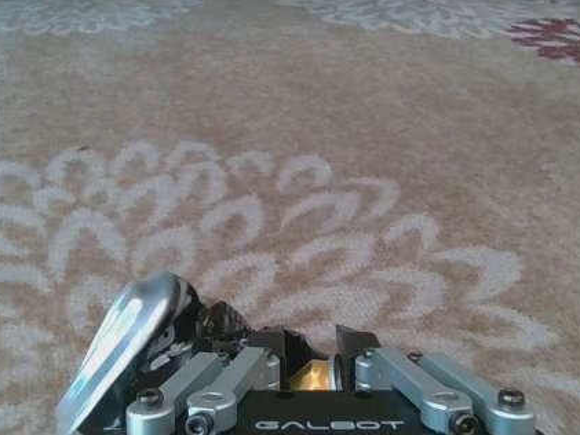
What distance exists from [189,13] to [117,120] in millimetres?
320

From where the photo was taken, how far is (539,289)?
295 mm

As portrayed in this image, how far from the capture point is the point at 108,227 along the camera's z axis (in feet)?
1.068

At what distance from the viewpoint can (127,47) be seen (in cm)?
59.0

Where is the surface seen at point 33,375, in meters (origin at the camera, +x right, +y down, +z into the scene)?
(-0.114, 0.070, 0.236)

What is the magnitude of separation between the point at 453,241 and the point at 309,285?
0.098 meters

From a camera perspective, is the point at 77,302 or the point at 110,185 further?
the point at 110,185

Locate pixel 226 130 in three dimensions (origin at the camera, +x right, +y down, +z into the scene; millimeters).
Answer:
(-51, -71, 436)

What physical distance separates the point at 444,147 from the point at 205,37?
331 millimetres

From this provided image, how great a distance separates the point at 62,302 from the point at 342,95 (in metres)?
0.320

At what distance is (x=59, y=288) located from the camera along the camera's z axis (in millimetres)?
282

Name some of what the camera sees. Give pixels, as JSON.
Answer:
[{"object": "small black crumpled wrapper", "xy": [146, 342]}]

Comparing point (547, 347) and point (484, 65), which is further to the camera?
point (484, 65)

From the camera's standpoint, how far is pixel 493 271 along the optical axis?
305 millimetres

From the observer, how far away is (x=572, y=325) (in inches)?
10.76

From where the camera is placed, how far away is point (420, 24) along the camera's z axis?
27.17 inches

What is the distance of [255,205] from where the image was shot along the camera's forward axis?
1.147 feet

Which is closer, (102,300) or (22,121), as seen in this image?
(102,300)
